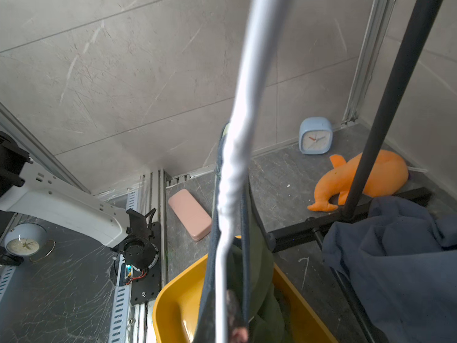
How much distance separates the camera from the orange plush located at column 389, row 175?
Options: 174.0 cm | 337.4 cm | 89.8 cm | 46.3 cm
46.3 cm
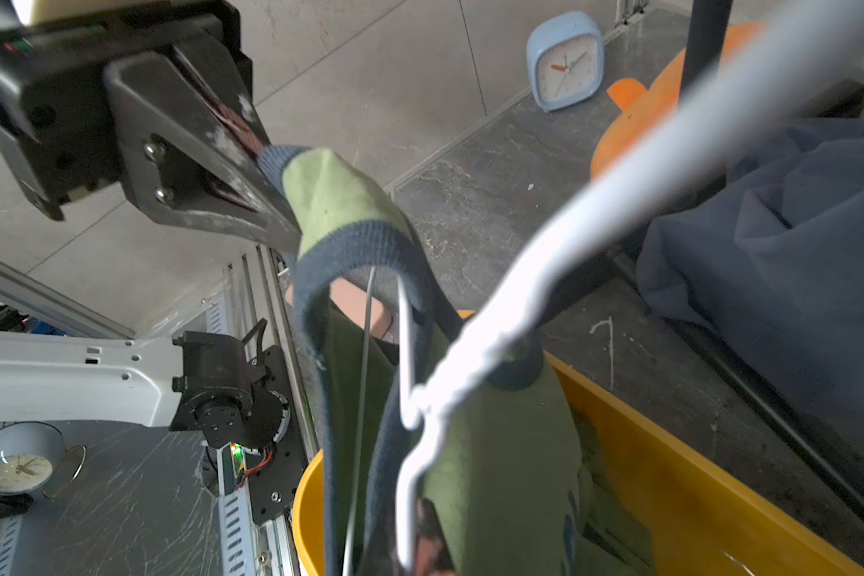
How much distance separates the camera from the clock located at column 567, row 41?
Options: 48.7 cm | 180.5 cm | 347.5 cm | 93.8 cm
48.7 cm
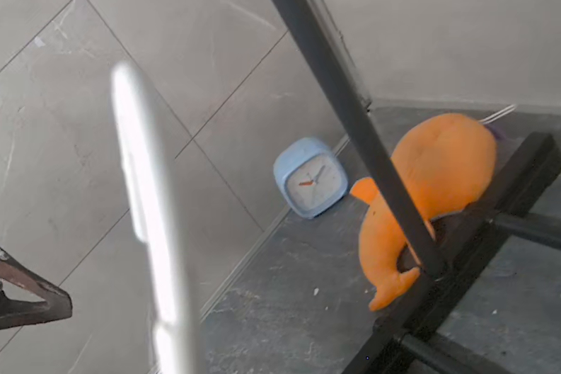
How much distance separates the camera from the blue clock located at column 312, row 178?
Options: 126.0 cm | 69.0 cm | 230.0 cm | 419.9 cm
69.0 cm
